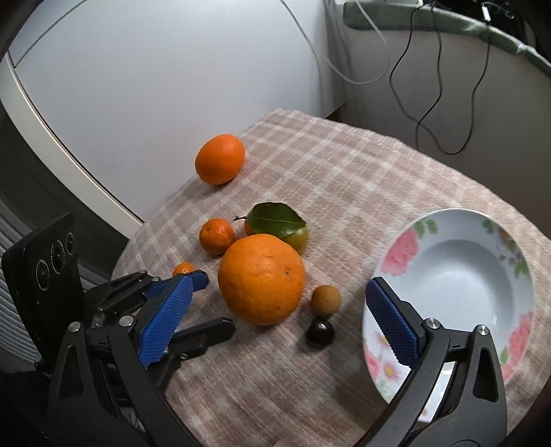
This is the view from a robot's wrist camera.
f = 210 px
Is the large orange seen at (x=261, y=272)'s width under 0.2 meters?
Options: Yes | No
Yes
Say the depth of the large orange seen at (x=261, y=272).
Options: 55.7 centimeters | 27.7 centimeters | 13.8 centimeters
13.8 centimeters
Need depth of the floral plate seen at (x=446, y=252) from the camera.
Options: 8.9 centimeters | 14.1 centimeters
14.1 centimeters
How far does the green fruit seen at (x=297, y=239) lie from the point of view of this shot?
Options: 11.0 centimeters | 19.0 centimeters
19.0 centimeters
